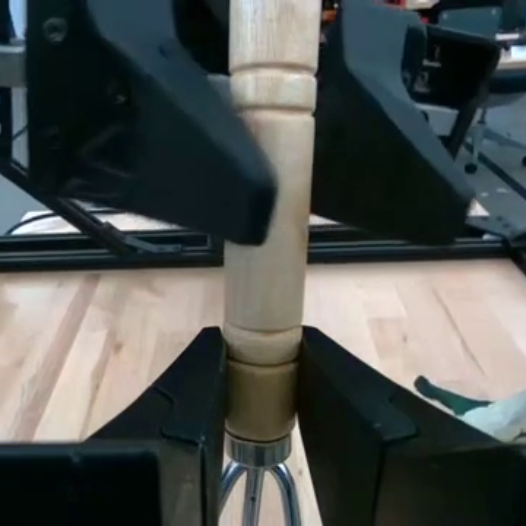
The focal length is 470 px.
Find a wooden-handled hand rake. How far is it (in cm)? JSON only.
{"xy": [278, 285], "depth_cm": 9.3}
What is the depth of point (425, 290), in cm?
56.6
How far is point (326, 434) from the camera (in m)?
0.077
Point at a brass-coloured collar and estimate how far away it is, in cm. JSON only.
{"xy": [262, 393], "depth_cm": 9.6}
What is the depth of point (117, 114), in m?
0.111
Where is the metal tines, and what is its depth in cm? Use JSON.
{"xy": [252, 497], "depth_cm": 10.8}
